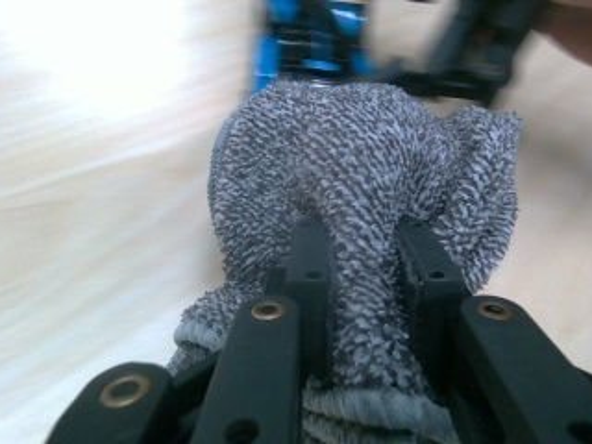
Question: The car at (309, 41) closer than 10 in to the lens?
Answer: Yes

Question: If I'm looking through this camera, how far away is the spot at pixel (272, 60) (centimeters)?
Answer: 20.4 cm

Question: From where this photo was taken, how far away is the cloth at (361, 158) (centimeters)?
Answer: 9.8 cm

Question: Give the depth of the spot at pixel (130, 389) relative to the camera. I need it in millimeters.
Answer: 58 mm

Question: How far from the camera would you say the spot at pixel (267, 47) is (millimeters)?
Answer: 209 mm

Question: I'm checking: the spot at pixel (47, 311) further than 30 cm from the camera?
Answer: No

